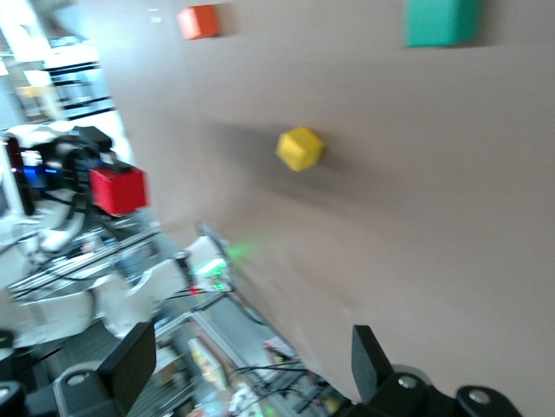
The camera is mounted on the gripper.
[request] How wide do my fingers need to spread to hold the block at [299, 149]? No need to be exact.
[reply] roughly 8 cm
[request] Which one is more in the foreground, the block at [299, 149] or the green cube?
[reply] the green cube
[request] I'd like to know the distance between the green cube at [434, 22] and the block at [299, 149]. No need to be exact.
[reply] roughly 27 cm
